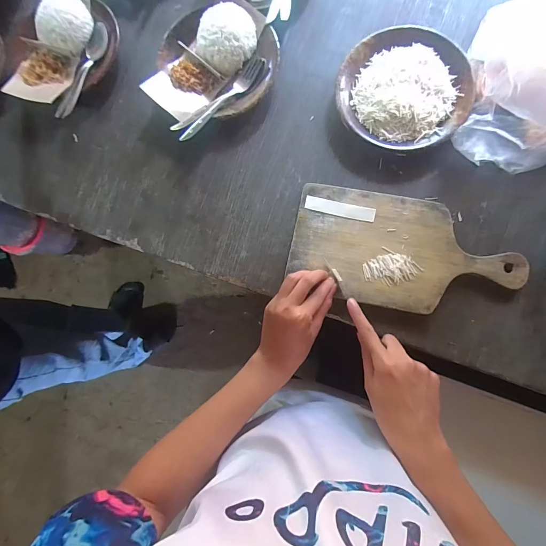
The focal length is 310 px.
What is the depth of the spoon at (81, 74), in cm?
51.5
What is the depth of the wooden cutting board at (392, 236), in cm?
44.8
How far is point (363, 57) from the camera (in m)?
0.442
